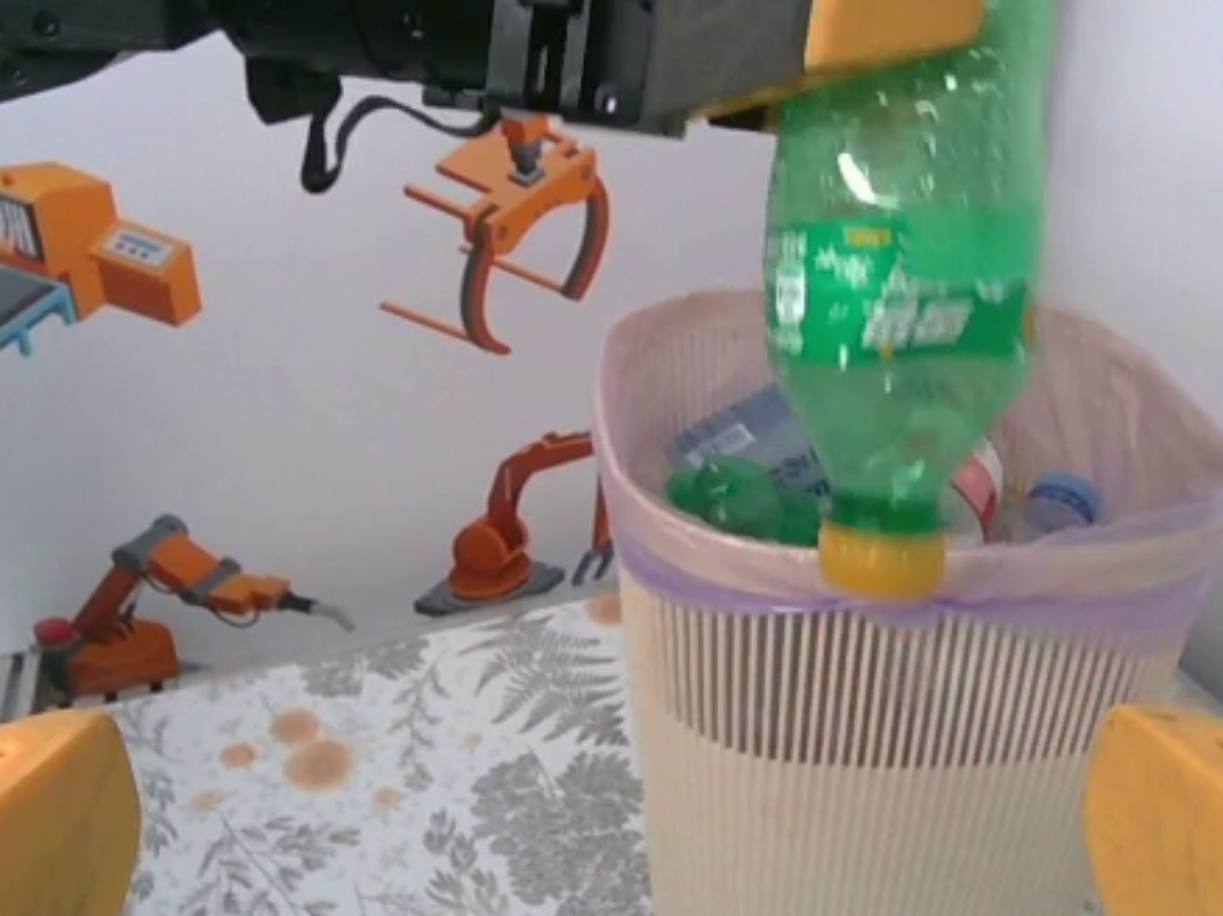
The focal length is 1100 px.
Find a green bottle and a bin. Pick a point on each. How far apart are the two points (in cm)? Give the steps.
Green bottle: pixel (903, 255), depth ≈ 24.3 cm
Bin: pixel (908, 814), depth ≈ 42.4 cm
Offset in the image plane ≈ 20.5 cm
Depth offset = 42.4 - 24.3 = 18.1 cm
Total distance = sqrt(offset in the image plane^2 + depth offset^2) = sqrt(20.5^2 + 18.1^2) = 27.3 cm
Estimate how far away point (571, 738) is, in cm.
69.8
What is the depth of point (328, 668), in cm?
76.3
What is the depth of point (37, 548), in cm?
75.4
